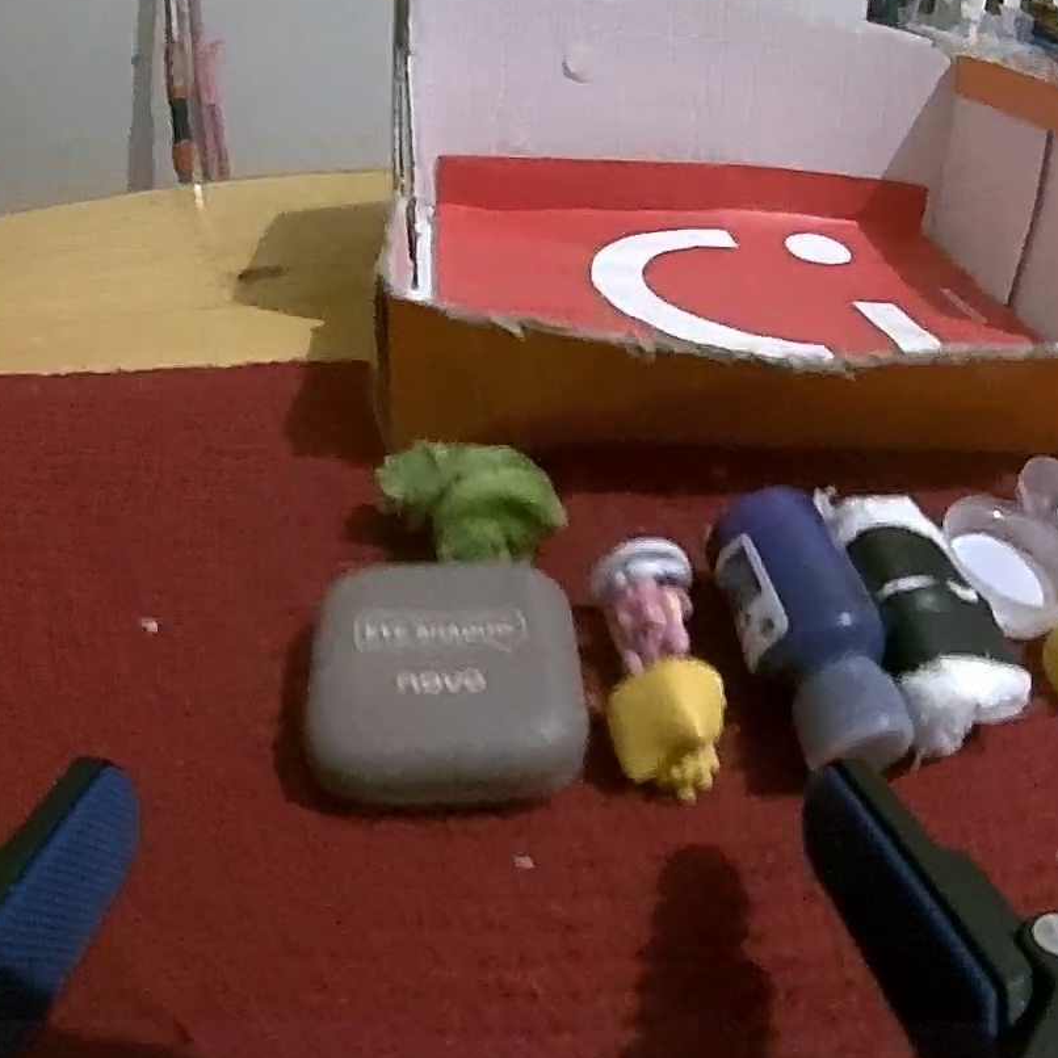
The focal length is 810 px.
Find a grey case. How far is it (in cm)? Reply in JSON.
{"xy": [449, 680], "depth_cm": 13.3}
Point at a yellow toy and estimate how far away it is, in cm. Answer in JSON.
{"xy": [667, 710], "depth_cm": 13.0}
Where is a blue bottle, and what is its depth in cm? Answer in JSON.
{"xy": [792, 586], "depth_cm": 14.2}
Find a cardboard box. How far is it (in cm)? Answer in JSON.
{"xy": [675, 213], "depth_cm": 35.7}
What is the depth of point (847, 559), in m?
0.147
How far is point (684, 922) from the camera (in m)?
0.116
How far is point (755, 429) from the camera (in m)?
0.199
